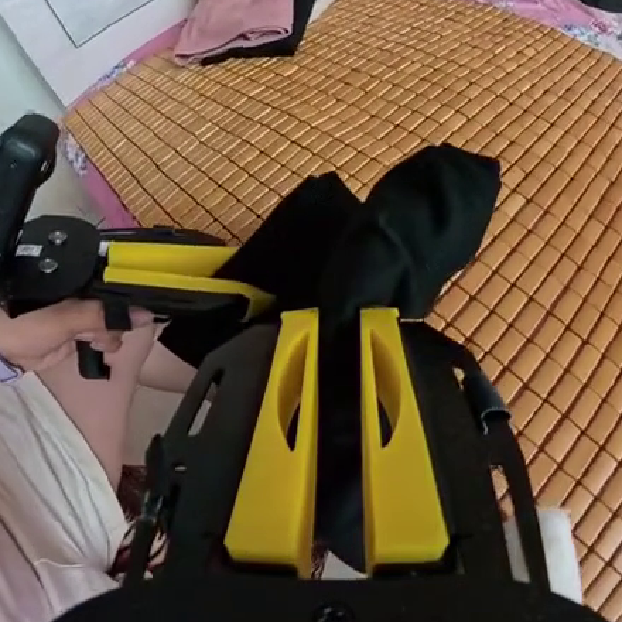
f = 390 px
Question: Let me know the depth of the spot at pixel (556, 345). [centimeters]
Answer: 40.1 cm

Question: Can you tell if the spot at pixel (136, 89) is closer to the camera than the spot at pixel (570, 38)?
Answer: No

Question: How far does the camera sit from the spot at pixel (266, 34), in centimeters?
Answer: 76.3 cm

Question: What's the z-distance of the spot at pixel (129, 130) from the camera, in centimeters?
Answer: 78.1 cm

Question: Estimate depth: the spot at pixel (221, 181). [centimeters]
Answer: 62.4 cm

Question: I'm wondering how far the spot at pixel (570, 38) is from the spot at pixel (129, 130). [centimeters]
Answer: 103.2 cm

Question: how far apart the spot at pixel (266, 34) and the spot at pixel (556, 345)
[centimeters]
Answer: 84.9 cm

